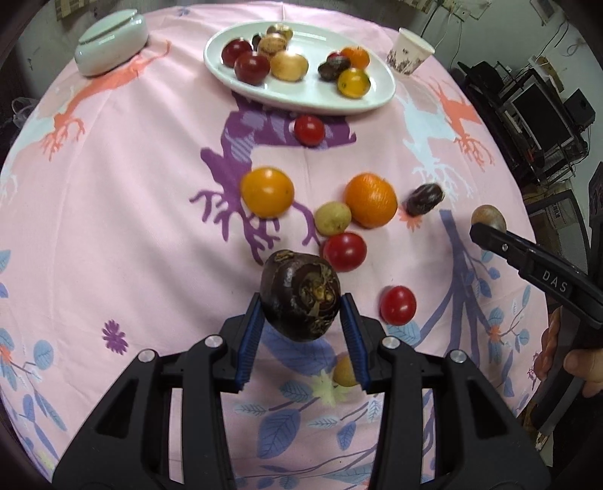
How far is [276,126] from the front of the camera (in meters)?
0.21

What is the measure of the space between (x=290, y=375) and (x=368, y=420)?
82mm

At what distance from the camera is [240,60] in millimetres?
187

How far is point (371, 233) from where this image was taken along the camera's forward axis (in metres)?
0.20

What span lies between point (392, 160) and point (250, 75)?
7.17 inches

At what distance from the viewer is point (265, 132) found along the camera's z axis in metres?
0.20

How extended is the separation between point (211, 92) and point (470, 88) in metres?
1.37

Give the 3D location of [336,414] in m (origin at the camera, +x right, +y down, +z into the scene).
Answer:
(0.027, 0.137, 0.142)

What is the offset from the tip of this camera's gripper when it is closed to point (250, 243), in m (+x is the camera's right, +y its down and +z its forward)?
(-0.039, -0.032, 0.043)

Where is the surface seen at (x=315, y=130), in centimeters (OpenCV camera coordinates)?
(1.3, -10.1, 19.7)

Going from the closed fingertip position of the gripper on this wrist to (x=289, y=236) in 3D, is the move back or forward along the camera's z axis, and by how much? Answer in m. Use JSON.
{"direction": "forward", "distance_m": 0.052}

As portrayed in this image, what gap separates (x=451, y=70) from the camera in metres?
0.88

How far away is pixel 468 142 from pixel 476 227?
0.24 m

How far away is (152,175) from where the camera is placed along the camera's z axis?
0.17 m

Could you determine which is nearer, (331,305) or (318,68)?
(331,305)

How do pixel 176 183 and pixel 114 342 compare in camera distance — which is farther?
pixel 176 183

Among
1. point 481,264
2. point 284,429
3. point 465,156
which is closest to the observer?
point 284,429

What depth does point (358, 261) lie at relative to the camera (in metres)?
0.17

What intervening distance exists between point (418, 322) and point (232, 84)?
28.6 centimetres

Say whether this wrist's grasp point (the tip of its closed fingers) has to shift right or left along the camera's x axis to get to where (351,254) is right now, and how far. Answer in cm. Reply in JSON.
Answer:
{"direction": "right", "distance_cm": 3.6}

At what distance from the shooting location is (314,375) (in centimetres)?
15.3

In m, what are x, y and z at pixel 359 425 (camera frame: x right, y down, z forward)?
(0.048, 0.152, 0.140)

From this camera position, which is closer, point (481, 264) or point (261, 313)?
point (261, 313)

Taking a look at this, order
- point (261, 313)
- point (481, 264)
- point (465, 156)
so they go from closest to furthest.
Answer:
1. point (261, 313)
2. point (481, 264)
3. point (465, 156)

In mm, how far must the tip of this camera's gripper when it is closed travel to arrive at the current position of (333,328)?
55

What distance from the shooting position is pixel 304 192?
0.642 feet

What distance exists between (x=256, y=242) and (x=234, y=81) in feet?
0.52
